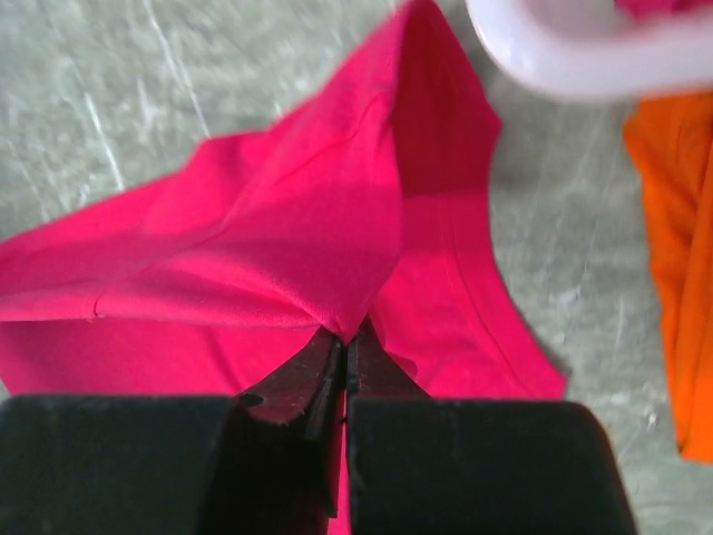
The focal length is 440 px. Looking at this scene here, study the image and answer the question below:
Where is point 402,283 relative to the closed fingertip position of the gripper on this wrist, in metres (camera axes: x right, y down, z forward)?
(0.028, -0.007, 0.122)

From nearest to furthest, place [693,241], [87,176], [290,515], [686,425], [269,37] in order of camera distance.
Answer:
[290,515], [693,241], [686,425], [269,37], [87,176]

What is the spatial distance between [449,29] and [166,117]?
21.6 cm

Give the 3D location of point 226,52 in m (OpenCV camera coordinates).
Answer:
(-0.090, -0.139, 0.284)

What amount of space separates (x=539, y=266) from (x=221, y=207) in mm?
213

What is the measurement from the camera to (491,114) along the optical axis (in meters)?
0.226

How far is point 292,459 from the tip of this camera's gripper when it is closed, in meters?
0.099

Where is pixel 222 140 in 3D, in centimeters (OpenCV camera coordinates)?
(-10.0, -8.7, 30.4)

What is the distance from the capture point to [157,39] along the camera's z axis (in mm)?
304

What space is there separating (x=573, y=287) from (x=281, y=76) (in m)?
0.213

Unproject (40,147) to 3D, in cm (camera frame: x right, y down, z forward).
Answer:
(-29.5, -10.7, 39.3)

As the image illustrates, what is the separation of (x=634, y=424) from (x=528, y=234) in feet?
0.405

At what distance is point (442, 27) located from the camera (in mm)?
214

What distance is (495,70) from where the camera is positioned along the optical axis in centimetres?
22.1

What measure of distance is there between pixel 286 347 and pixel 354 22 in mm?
225

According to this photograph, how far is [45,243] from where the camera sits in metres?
0.420

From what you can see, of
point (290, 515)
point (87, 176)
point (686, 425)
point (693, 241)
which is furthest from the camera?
point (87, 176)

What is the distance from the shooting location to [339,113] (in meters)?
0.211

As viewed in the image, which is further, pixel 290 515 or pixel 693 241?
pixel 693 241

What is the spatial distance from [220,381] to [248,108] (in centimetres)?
22.7

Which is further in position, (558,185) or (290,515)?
(558,185)

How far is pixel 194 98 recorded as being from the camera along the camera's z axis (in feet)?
1.001

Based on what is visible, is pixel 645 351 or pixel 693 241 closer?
pixel 693 241

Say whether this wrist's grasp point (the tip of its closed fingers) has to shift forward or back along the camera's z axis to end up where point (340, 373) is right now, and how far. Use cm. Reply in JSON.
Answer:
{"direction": "back", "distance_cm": 5.2}

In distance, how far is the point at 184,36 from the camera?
11.56 inches

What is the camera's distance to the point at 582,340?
24.3 cm

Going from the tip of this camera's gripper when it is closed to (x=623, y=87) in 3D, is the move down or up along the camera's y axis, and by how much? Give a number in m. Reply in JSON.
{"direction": "up", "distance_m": 0.066}
